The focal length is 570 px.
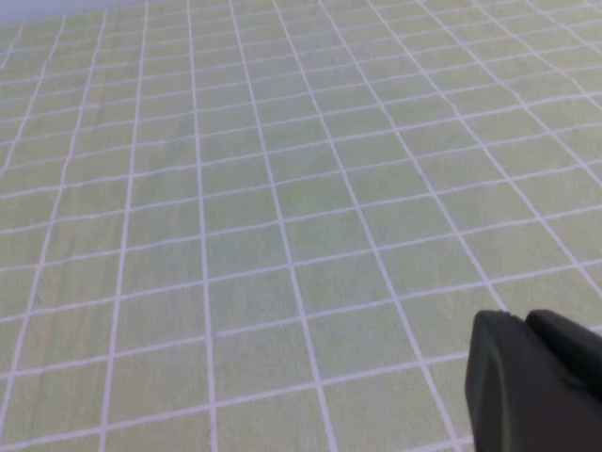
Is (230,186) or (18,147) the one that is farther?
(18,147)

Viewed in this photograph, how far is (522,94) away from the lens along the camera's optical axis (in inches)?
15.97

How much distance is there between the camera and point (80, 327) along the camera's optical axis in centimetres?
29.0

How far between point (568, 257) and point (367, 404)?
12.7cm

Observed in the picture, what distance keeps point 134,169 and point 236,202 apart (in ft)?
0.290

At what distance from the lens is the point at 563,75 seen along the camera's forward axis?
1.375 ft

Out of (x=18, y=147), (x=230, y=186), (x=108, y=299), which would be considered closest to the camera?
(x=108, y=299)

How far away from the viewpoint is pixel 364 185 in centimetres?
34.4

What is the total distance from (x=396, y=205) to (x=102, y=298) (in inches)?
6.67

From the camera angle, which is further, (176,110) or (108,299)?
(176,110)

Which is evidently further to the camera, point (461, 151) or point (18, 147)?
point (18, 147)

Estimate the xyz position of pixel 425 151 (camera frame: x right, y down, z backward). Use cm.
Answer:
(8.2, -5.3, -36.5)

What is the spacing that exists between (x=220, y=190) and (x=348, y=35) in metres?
0.245

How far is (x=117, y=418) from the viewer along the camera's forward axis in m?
0.248

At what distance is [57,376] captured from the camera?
26.9cm

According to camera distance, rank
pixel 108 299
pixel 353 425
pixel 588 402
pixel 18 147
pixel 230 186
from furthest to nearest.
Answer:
pixel 18 147, pixel 230 186, pixel 108 299, pixel 353 425, pixel 588 402

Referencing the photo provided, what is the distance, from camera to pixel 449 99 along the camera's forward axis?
412 mm

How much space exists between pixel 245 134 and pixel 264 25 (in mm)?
204

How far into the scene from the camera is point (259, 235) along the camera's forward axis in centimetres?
32.1

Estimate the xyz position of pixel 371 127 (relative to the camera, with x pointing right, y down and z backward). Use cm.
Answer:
(5.1, -7.3, -39.4)

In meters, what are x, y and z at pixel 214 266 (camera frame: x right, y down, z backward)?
(-0.045, 0.018, -0.310)

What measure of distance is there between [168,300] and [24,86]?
0.324m

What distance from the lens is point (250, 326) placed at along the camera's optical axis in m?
0.276
